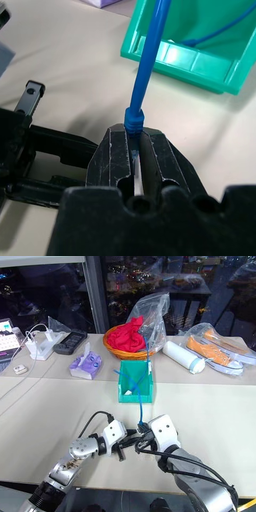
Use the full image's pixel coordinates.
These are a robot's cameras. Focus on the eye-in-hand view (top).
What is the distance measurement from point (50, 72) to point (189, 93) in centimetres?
15.5

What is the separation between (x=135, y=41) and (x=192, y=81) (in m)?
0.073

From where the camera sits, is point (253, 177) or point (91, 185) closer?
point (91, 185)

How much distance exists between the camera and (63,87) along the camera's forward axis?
22.4cm

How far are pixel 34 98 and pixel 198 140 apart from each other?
142 millimetres

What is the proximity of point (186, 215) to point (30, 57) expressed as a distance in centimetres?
25.5

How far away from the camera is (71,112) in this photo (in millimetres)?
206

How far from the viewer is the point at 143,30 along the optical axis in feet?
0.717

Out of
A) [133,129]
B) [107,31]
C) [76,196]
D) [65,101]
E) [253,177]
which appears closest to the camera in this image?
[76,196]

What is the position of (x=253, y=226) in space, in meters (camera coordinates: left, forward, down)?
(-0.029, 0.050, 0.023)

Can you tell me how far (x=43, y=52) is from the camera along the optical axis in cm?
25.3

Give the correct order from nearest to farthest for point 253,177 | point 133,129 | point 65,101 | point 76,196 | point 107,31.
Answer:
1. point 76,196
2. point 133,129
3. point 253,177
4. point 65,101
5. point 107,31

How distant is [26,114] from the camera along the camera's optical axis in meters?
0.141

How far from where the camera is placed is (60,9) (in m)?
0.330

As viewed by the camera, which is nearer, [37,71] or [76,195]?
[76,195]

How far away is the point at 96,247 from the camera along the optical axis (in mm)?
47

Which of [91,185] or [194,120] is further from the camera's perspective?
[194,120]

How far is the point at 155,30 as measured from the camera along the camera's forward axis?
7.5cm

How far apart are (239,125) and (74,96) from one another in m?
0.163

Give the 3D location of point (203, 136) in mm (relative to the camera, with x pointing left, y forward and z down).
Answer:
(-67, 193, 8)

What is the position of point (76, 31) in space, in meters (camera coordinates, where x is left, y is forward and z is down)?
(0.071, 0.287, -0.133)

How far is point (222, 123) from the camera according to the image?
202 mm

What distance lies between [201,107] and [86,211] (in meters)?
0.185
